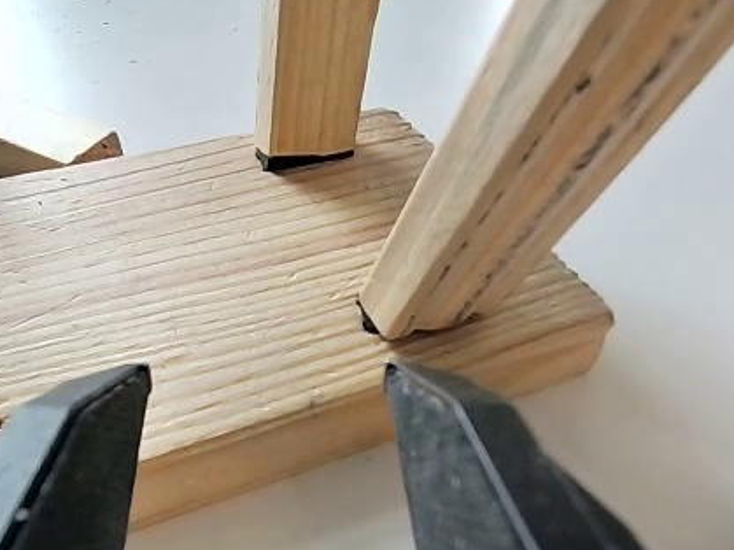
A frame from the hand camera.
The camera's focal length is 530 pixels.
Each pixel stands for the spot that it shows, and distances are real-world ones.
> Point (x=529, y=487) to point (x=456, y=270), how far?
6.5 cm.
> Point (x=410, y=473) to point (x=172, y=370), how far?
6.5 cm.
> Point (x=4, y=487) to point (x=14, y=352), how far?
8.2 cm.
> Tell me: point (x=456, y=270) or point (x=4, y=487), which is nearer the camera?
Point (x=4, y=487).
